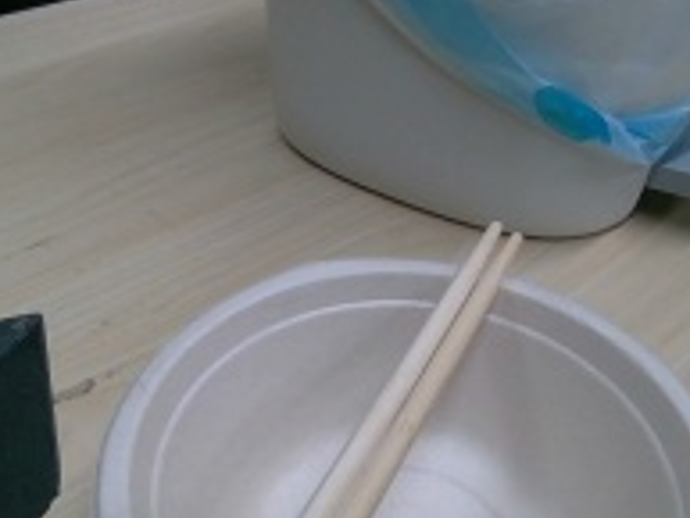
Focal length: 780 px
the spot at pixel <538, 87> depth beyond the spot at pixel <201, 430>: 7 centimetres
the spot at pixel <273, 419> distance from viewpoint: 20 centimetres
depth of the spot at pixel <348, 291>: 21 centimetres
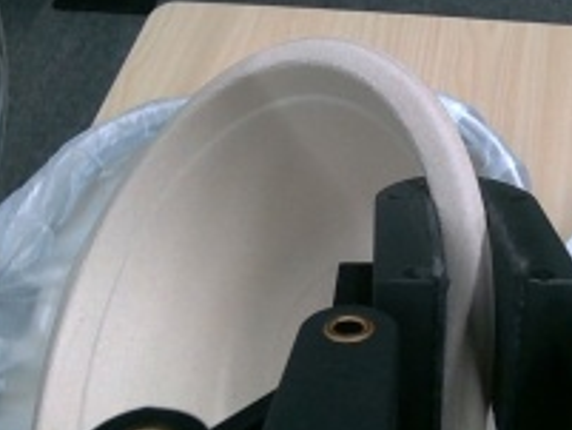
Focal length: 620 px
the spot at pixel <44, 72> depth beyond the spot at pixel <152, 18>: 96 centimetres
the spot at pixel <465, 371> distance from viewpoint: 8 centimetres
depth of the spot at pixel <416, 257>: 8 centimetres
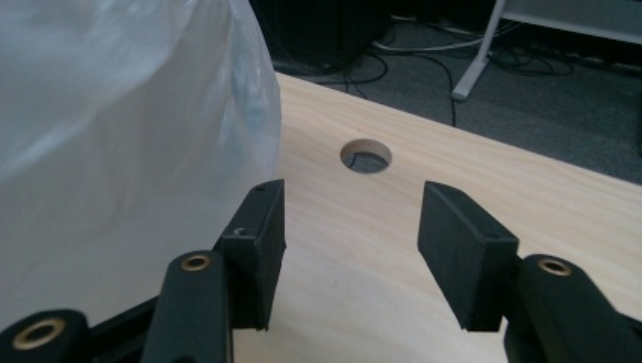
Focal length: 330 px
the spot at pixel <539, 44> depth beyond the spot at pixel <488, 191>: 142 centimetres
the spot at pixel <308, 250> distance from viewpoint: 25 centimetres
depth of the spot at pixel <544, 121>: 135 centimetres
